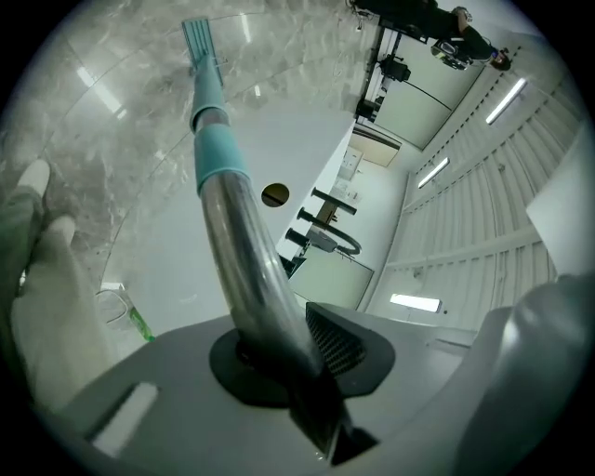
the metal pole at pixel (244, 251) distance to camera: 8cm.
